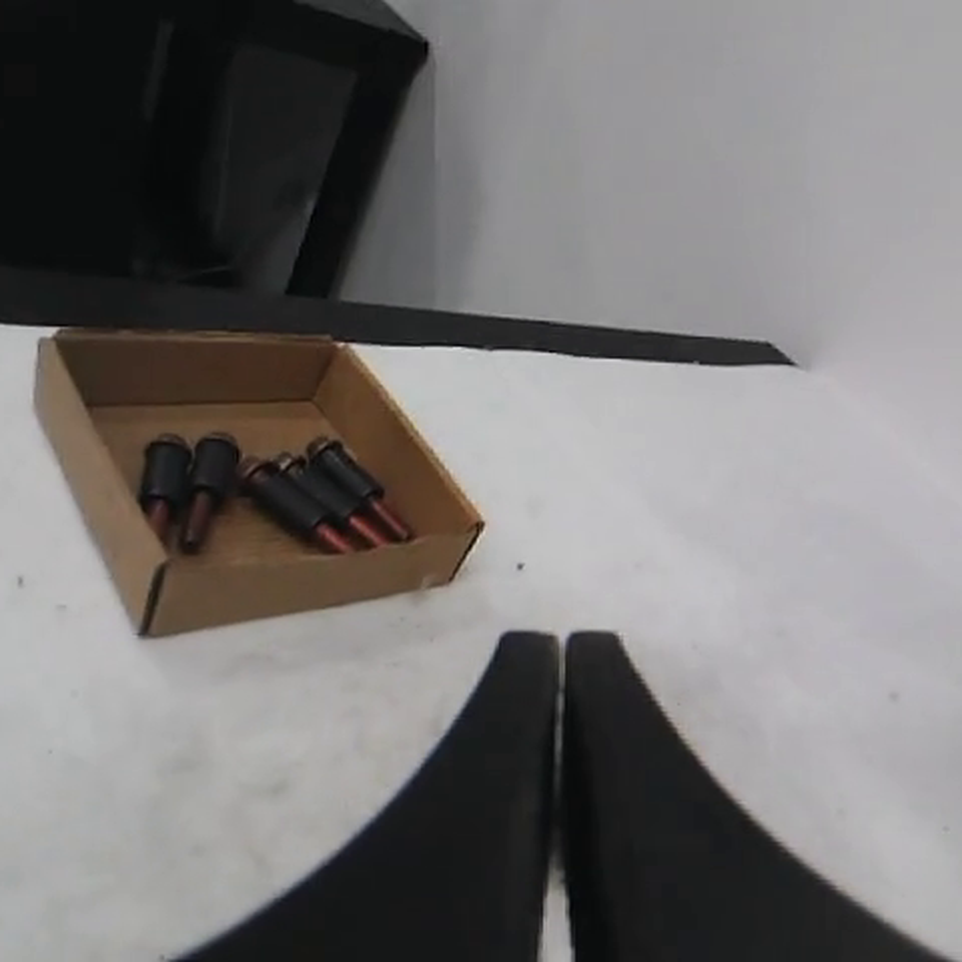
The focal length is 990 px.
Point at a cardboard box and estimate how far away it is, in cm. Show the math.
Position in the image: (115, 389)
Opposite edges: (73, 490), (415, 431)
Span in the image = sqrt((415 - 73)^2 + (490 - 431)^2) = 347 px
Physical span ≈ 15.8 cm
Depth = focal length * physical span / span in the image = 990 * 15.8 / 347 = 45.1 cm
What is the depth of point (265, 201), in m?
1.772
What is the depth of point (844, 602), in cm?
62.0
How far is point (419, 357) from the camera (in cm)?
65.5
